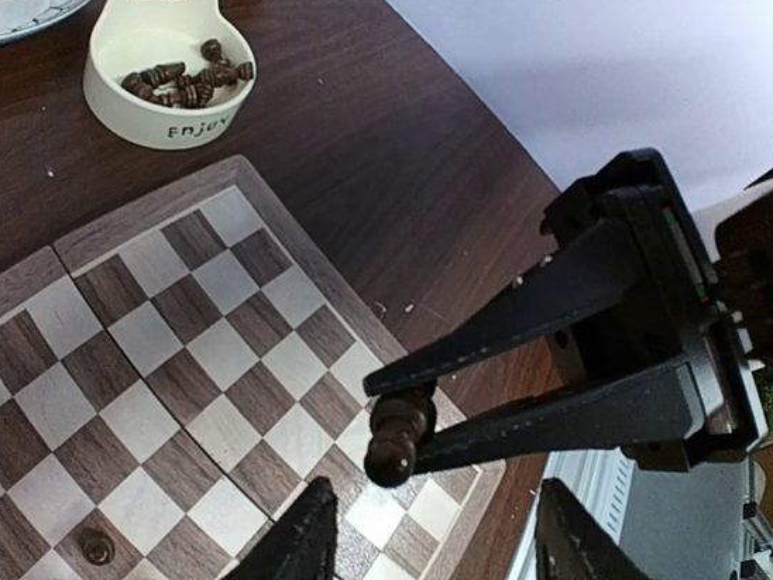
Prompt: Report the horizontal and vertical correction that brings the gripper in line with the cream cat bowl at <140, 33>.
[A] left by 23.0cm and down by 12.2cm
[B] right by 23.0cm and down by 12.2cm
[C] right by 23.0cm and up by 12.2cm
[D] left by 23.0cm and up by 12.2cm
Response: D

Prompt: Along the approach direction, how far is the cream cat bowl at <140, 33> past the fingertips?
[A] 14.6cm
[B] 50.3cm
[C] 27.1cm
[D] 93.5cm
Response: C

